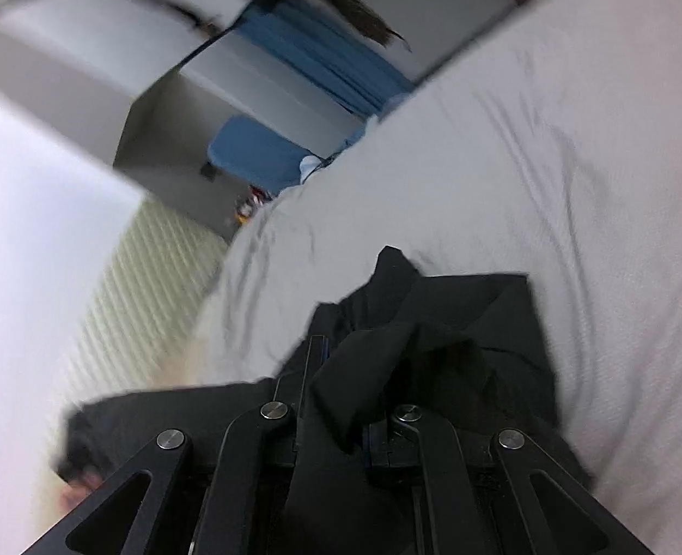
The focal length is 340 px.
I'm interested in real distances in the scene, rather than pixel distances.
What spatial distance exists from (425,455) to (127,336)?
1.35m

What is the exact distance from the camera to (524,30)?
0.49 meters

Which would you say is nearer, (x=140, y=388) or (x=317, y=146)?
(x=140, y=388)

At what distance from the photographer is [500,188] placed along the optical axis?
0.42m

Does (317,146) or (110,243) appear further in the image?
(317,146)

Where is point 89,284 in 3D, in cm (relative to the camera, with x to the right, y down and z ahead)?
(-107.6, 4.7, 114.2)

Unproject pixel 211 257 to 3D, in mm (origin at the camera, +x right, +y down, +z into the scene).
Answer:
(-599, -91, 1470)

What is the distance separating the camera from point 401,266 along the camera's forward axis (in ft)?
1.55

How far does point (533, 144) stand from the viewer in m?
0.39

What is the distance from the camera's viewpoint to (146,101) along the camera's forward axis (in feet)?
3.74

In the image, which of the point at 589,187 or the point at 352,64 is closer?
the point at 589,187

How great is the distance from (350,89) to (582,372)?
217.2 centimetres

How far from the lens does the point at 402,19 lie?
1634mm

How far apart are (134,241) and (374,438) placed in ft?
4.87

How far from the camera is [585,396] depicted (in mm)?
229

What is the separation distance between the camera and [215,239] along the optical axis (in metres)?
1.52

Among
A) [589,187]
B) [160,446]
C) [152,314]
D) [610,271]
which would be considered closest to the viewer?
[160,446]

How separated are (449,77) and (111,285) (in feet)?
4.49

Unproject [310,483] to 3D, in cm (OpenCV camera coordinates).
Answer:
(-0.7, 5.0, 7.1)

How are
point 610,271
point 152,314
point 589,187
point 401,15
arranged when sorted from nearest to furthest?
point 610,271 → point 589,187 → point 152,314 → point 401,15

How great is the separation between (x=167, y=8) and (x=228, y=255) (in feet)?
5.16

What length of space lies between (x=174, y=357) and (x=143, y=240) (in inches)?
20.67

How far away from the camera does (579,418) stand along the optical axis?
22.3 cm
